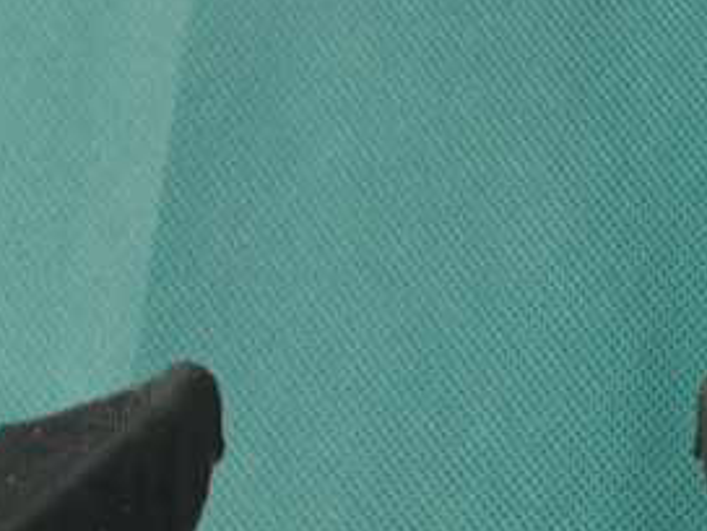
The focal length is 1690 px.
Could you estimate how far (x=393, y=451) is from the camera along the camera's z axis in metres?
0.24

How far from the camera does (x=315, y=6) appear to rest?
0.26m

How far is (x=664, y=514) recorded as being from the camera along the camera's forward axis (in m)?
0.24

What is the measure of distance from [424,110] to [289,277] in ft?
0.11

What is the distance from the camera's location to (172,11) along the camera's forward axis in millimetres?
262

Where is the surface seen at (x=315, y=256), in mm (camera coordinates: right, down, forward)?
(-6, -1, 252)

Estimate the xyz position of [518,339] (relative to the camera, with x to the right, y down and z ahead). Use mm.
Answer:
(24, 11, 249)

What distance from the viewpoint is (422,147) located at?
25.6 cm

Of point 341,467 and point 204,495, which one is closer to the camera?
point 204,495

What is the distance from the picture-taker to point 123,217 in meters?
0.25

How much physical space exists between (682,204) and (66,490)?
0.16 meters

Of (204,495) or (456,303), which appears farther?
(456,303)

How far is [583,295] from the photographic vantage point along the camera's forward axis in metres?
0.25

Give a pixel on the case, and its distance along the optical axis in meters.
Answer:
[453,415], 0.246 meters

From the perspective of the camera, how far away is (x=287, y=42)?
261mm

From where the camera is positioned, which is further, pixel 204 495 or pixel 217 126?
pixel 217 126

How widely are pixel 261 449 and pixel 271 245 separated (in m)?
0.03

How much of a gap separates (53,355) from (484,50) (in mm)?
79
